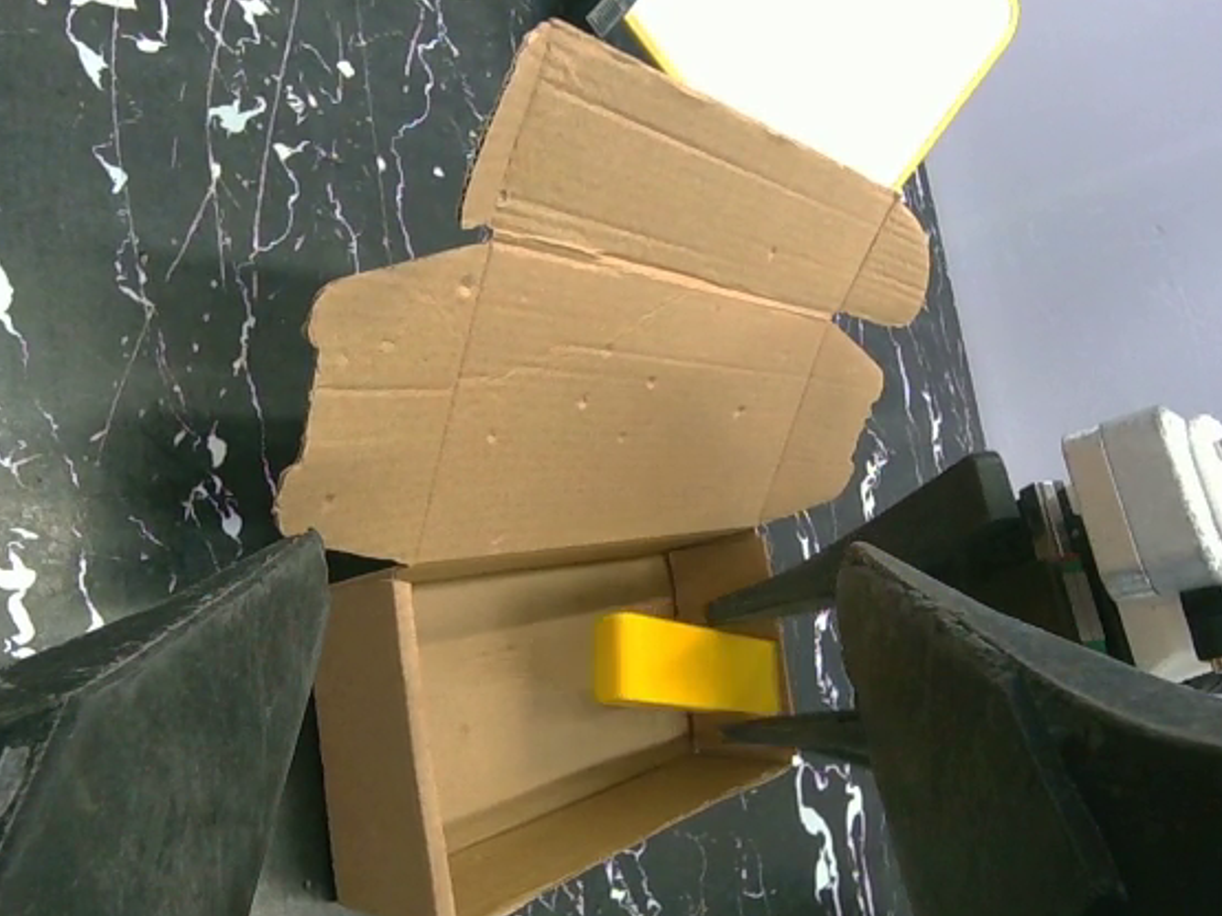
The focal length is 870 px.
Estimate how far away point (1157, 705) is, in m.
0.077
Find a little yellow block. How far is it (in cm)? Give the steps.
Position in the image: (655, 661)
Edge pixels: (684, 707), (691, 626)
Apparent size = sqrt((691 - 684)^2 + (707 - 626)^2) = 81 px
Physical size: about 2.8 cm
Distance from the camera = focal length * physical size / apparent size = 870 * 2.8 / 81 = 30.1 cm
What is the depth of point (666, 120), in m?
0.224
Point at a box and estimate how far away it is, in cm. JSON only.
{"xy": [566, 408], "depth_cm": 24.9}
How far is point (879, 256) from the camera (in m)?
0.325
